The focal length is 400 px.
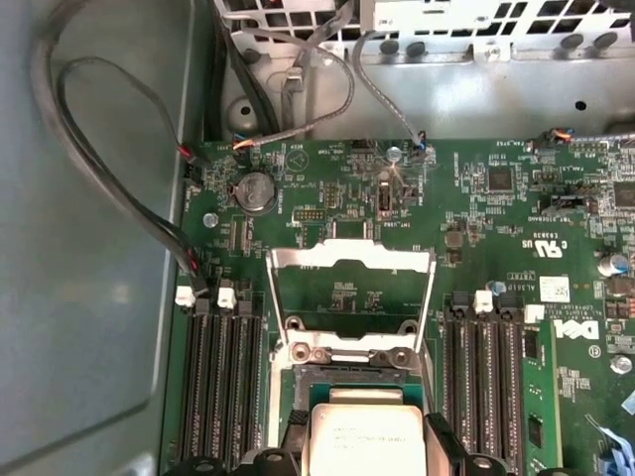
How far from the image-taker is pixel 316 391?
0.156 m

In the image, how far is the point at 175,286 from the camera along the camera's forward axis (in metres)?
0.204

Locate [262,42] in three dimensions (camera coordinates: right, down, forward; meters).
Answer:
(-0.032, -0.115, 0.226)

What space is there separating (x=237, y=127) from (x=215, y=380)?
14.0cm

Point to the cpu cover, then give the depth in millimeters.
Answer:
[351,252], 144 millimeters

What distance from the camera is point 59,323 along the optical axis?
0.128 m

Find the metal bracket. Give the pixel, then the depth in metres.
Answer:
(347, 353), 0.182 metres

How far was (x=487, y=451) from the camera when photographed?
170mm

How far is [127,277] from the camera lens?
0.166 metres

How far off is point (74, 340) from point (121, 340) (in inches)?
1.10

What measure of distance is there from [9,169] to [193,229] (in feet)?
0.332

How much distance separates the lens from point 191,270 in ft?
0.570

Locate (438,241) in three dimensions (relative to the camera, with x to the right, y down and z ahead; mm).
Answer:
(58, 0, 192)

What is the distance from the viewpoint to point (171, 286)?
200 mm

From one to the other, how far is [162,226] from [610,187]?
0.204 metres

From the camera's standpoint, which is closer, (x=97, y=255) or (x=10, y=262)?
(x=10, y=262)

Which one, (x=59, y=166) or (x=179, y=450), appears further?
(x=179, y=450)

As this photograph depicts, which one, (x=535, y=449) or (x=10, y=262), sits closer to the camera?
(x=10, y=262)

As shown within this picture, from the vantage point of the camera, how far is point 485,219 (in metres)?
0.190
